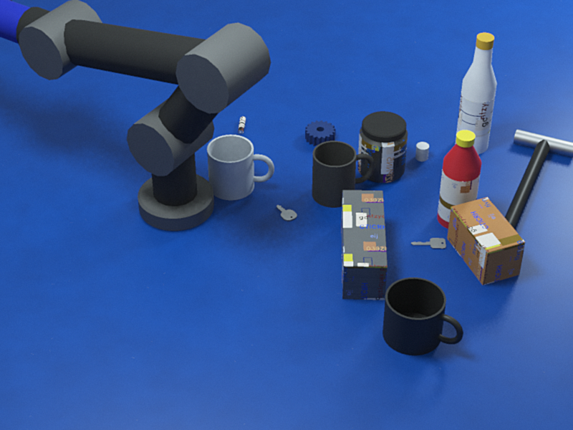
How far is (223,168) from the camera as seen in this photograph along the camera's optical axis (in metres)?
1.970

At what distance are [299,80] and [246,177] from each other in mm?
381

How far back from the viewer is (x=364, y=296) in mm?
1818

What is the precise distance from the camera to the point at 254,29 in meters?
2.453

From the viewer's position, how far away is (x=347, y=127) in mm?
2178

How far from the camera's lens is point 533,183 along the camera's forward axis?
202.1 centimetres

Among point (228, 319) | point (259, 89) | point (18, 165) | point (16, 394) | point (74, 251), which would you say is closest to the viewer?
point (16, 394)

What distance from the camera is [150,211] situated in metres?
1.937

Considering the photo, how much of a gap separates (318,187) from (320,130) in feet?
0.659

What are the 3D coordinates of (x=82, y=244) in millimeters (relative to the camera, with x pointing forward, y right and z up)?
(1924, -341, -48)

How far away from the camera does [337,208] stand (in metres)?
1.995

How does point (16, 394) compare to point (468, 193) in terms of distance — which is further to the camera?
point (468, 193)

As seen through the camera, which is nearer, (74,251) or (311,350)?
(311,350)

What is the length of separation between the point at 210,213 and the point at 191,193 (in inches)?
2.19

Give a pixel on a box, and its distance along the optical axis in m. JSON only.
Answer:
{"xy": [485, 241], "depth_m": 1.823}

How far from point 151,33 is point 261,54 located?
0.637 ft

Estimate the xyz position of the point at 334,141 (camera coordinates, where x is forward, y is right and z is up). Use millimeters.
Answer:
(1996, 82, 127)

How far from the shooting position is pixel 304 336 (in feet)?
5.780

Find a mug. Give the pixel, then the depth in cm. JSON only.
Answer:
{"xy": [336, 172], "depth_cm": 194.7}
